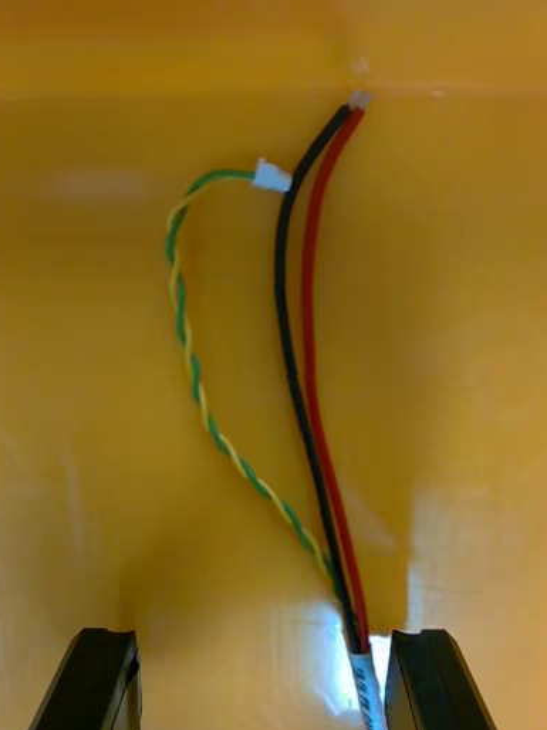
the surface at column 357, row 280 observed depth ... 0.096 m.
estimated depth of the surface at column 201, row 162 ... 0.090 m.
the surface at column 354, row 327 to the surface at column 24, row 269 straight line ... 0.056 m.
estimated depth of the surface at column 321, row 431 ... 0.101 m.
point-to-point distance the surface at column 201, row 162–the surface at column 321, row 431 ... 0.050 m.
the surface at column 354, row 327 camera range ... 0.098 m.
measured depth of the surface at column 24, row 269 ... 0.091 m.
